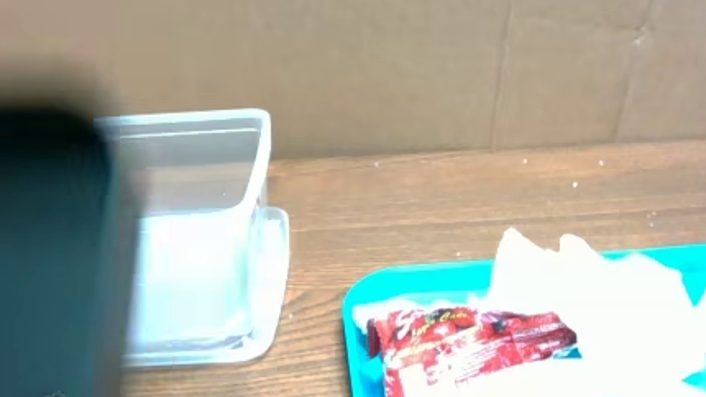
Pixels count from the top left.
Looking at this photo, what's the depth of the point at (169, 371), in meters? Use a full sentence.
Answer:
The estimated depth of the point at (169, 371) from the camera is 0.326 meters.
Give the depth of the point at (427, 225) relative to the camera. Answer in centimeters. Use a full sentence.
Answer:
In this image, the depth of the point at (427, 225) is roughly 47.9 centimeters.
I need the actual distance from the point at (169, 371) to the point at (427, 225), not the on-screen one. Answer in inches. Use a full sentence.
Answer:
The vector from the point at (169, 371) to the point at (427, 225) has a length of 9.9 inches.
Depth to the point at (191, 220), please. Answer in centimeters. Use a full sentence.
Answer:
The point at (191, 220) appears at a camera distance of 29.2 centimeters.
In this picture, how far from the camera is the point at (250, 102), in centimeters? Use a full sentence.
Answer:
The point at (250, 102) appears at a camera distance of 59.6 centimeters.
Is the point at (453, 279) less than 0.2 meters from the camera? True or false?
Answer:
false
